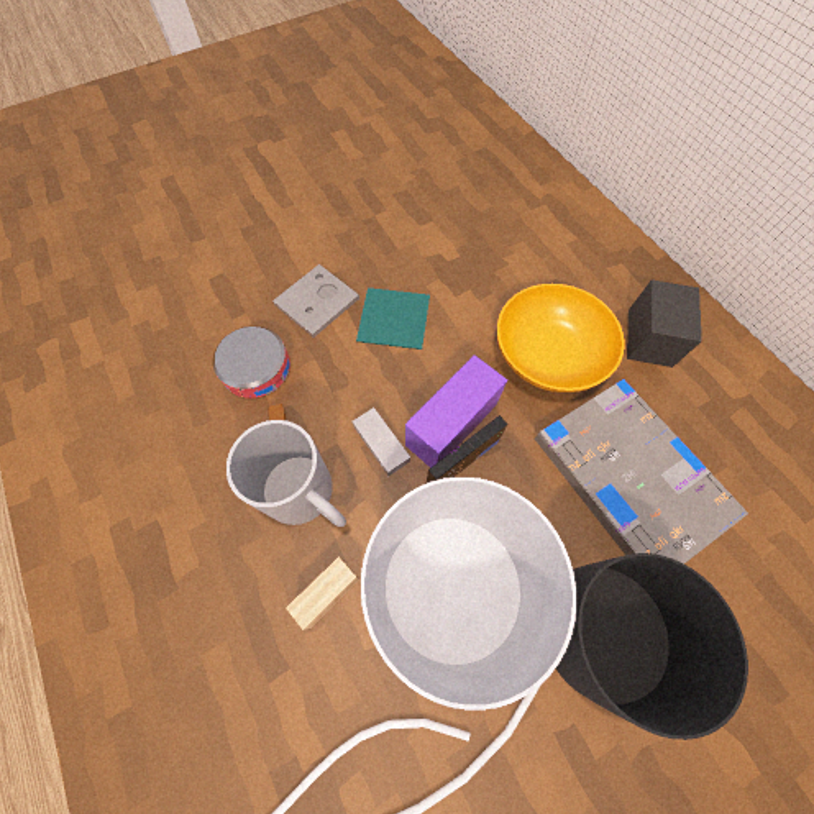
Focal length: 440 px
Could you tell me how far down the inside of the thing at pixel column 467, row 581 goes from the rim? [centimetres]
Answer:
12.0 cm.
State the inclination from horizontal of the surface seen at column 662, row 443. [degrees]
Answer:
0 degrees.
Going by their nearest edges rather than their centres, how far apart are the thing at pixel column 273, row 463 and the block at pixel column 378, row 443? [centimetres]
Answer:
5.1 cm.
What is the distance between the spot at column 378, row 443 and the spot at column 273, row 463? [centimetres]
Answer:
11.7 cm.
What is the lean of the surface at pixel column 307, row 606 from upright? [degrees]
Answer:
90 degrees.
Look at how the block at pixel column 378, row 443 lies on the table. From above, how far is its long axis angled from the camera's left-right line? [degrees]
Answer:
55 degrees.
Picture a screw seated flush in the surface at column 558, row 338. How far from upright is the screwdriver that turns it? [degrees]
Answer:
1 degree.
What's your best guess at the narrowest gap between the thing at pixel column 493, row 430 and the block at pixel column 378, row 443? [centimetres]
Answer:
3.1 cm.
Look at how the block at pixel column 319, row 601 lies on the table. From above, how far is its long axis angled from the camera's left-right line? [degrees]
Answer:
44 degrees.
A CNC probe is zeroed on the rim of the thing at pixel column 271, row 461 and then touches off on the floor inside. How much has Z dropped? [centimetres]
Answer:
10.0 cm.
